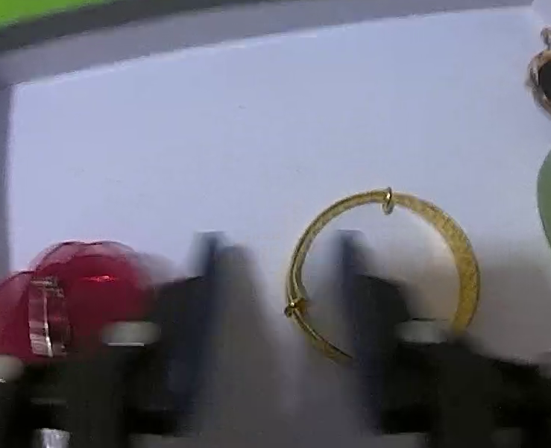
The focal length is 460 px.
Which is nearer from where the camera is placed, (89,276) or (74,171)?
(89,276)

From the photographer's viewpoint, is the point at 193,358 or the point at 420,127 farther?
the point at 420,127

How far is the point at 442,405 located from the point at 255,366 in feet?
0.225

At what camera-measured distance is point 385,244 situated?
14.6cm

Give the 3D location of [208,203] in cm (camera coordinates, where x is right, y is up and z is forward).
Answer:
(-2.1, 0.6, 14.6)

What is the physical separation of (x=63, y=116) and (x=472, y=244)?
15.2 cm

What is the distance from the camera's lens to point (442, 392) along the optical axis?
70 millimetres

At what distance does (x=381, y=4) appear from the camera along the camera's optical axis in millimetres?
181

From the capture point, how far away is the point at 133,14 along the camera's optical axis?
0.485ft

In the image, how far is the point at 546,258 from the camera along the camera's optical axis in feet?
0.490

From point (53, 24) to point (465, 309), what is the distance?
169mm

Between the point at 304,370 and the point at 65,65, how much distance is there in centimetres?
13.5

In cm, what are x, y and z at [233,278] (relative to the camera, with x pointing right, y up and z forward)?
(-1.2, -1.6, 13.7)

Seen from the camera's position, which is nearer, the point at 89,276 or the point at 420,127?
the point at 89,276

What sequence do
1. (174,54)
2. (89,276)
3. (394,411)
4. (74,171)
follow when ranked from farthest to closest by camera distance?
(174,54)
(74,171)
(89,276)
(394,411)

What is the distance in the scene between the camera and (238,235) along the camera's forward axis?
14.3cm

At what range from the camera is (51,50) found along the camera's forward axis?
0.146m

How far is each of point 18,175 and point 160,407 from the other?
0.350ft

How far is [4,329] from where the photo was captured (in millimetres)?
101

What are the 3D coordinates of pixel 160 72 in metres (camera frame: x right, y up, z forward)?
(-0.044, 0.056, 0.164)

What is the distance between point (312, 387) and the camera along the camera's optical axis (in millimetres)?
127

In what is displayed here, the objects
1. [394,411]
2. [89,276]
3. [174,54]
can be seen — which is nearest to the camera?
[394,411]

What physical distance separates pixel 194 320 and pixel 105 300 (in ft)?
0.101
